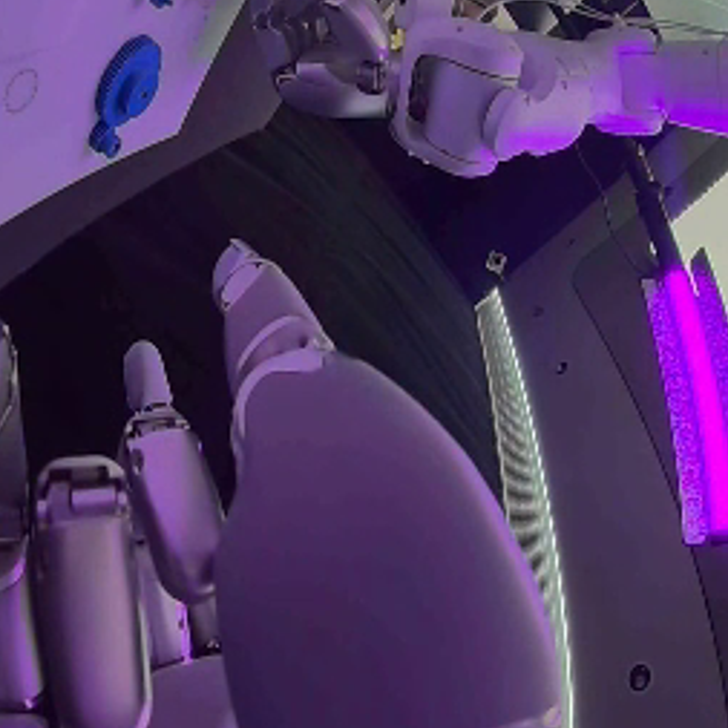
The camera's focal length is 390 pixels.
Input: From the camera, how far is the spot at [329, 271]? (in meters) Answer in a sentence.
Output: The spot at [329, 271] sits 1.418 meters from the camera.
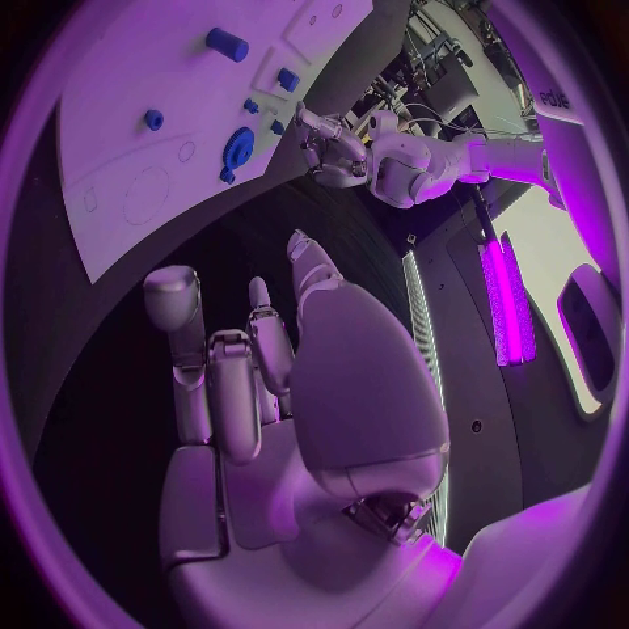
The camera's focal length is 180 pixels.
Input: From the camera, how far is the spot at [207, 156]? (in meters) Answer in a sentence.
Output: The spot at [207, 156] sits 0.182 meters from the camera.
